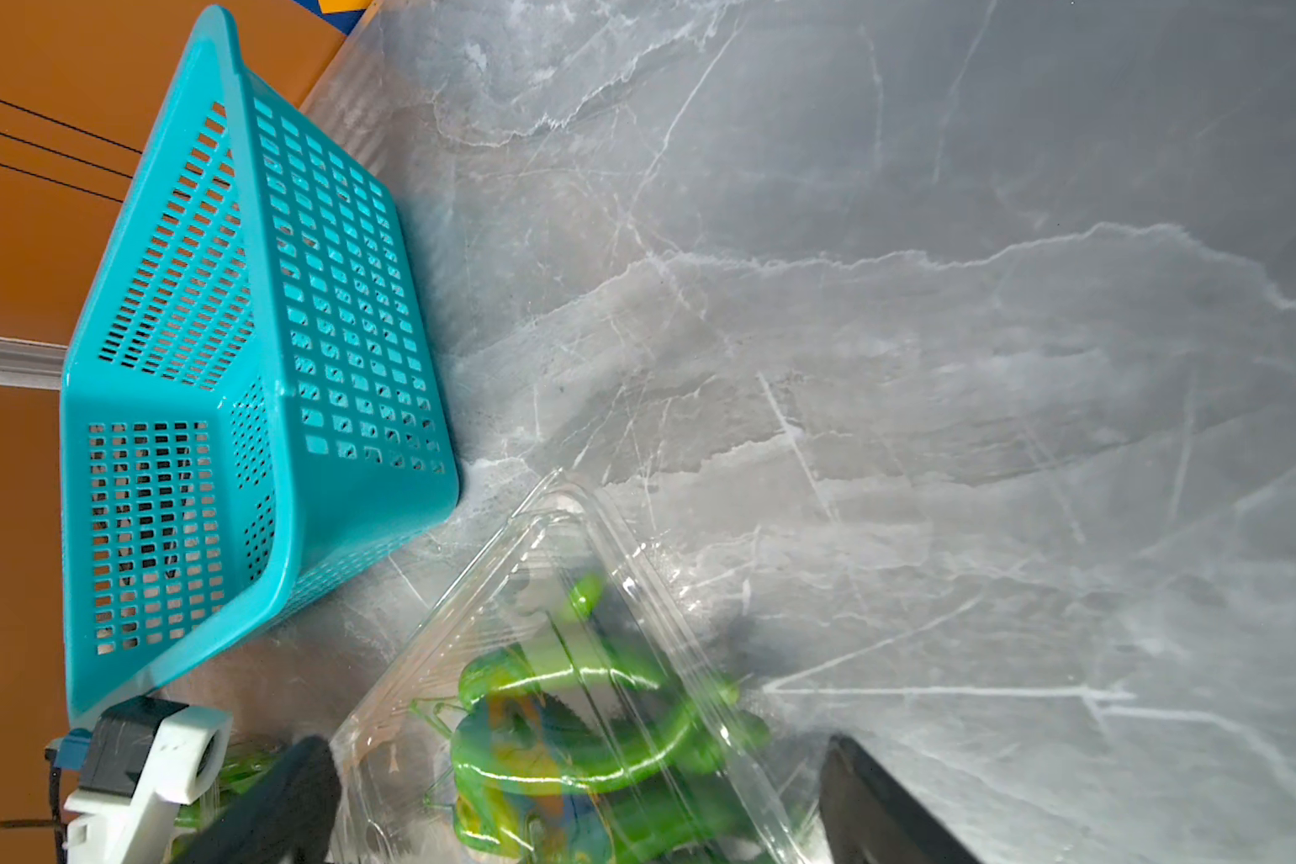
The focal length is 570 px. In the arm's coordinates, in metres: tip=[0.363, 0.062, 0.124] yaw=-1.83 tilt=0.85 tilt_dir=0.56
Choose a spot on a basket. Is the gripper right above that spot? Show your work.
Basket: at (323, 303)
Spot straight below the gripper: (805, 639)
Error right in the image ≈ -0.179 m
Error up in the image ≈ 0.119 m
Image right, in the arm's axes = (cos(yaw), sin(yaw)) = (cos(-1.83), sin(-1.83)) = (-0.256, -0.967)
Image up, in the arm's axes = (-sin(yaw), cos(yaw)) = (0.967, -0.256)
Move = error right × image right + error up × image up = -0.179 × (-0.256, -0.967) + 0.119 × (0.967, -0.256) = (0.161, 0.143) m
New position = tip + move = (0.363, 0.062) + (0.161, 0.143) = (0.524, 0.205) m
Distance to move = √(0.161² + 0.143²) = 0.215 m
Lined up (within 0.02 m)? 0.215 ≥ 0.02, so no
